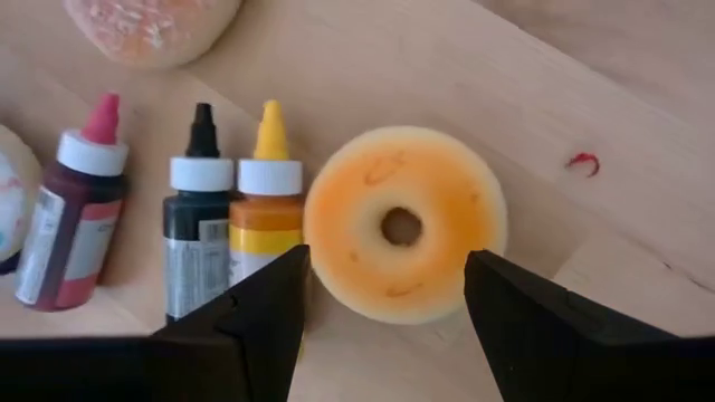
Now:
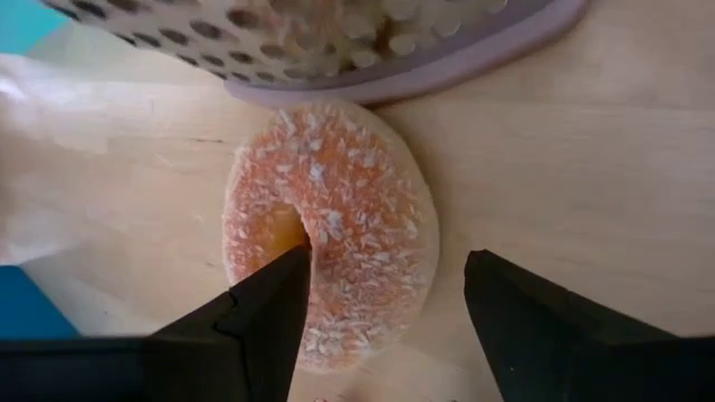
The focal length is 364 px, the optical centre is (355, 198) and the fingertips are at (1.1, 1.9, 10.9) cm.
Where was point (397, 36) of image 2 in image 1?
out of view
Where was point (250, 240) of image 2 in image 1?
out of view
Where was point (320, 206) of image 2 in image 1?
out of view
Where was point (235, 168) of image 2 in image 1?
out of view
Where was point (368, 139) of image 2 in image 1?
out of view
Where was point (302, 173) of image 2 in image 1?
out of view
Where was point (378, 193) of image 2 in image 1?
out of view
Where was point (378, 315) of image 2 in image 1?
[170, 12]
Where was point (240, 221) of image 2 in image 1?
out of view
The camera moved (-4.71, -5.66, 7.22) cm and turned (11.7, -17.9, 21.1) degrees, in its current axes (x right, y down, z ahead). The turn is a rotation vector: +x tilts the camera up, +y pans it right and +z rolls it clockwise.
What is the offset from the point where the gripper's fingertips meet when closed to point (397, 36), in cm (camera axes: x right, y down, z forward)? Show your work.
Match in image 1: out of view, so can't triangulate
Estimated depth ≈ 10.6 cm
Right of the camera = (x − centre x) × depth / focal length = (397 − 355) × 10.6 / 364 = 1.2 cm
Down from the camera = (y − centre y) × depth / focal length = (36 − 198) × 10.6 / 364 = -4.7 cm
From the fingertips = (right, down, depth) − fingertips = (1.2, -4.7, 10.6) − (1.1, 1.9, 10.9) = (0.1, -6.6, -0.3) cm
Between the fingers? no
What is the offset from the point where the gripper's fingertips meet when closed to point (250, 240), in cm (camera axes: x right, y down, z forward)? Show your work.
Match in image 1: out of view, so can't triangulate
Estimated depth ≈ 12.8 cm
Right of the camera = (x − centre x) × depth / focal length = (250 − 355) × 12.8 / 364 = -3.7 cm
Down from the camera = (y − centre y) × depth / focal length = (240 − 198) × 12.8 / 364 = 1.5 cm
From the fingertips = (right, down, depth) − fingertips = (-3.7, 1.5, 12.8) − (1.1, 1.9, 10.9) = (-4.8, -0.4, 1.9) cm
Between the fingers? no
